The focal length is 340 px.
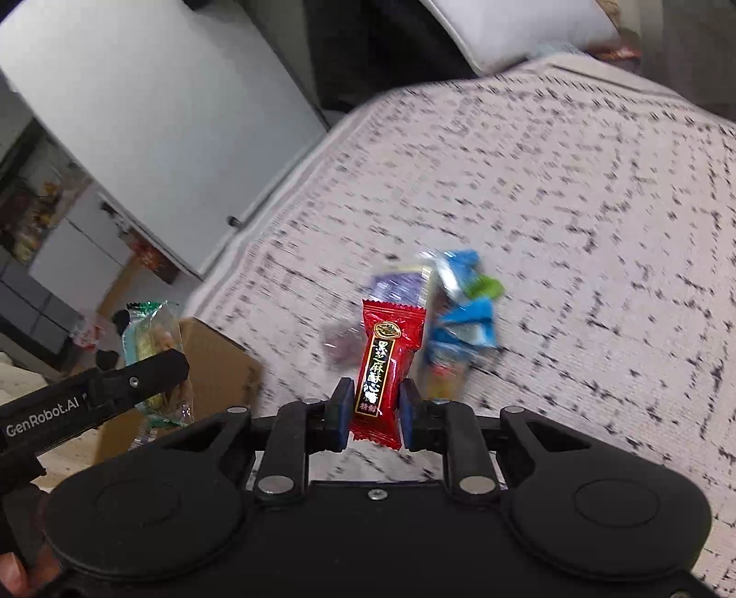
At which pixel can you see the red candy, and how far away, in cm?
(384, 368), 13.6 cm

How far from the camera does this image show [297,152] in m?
1.45

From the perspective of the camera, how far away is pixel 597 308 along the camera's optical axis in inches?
7.75

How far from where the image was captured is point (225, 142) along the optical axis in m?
1.19

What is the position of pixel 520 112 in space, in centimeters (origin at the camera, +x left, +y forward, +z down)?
(-17.3, 34.3, -23.1)

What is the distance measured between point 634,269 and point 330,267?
278 millimetres

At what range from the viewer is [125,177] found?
0.94 m

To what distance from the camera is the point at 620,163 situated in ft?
0.80

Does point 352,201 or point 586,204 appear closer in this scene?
point 586,204

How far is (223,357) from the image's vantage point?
0.28m

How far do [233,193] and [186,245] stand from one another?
288mm

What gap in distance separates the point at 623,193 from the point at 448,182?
0.574 feet

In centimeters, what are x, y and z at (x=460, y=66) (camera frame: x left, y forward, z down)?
(-12.4, 41.5, -35.3)

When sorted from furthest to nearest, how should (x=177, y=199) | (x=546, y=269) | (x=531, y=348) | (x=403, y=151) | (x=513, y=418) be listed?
(x=177, y=199) > (x=403, y=151) > (x=546, y=269) > (x=531, y=348) > (x=513, y=418)

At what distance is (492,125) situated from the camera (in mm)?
351

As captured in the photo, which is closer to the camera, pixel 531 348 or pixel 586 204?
pixel 531 348

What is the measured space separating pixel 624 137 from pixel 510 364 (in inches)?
10.57

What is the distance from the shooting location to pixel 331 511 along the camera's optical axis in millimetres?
51
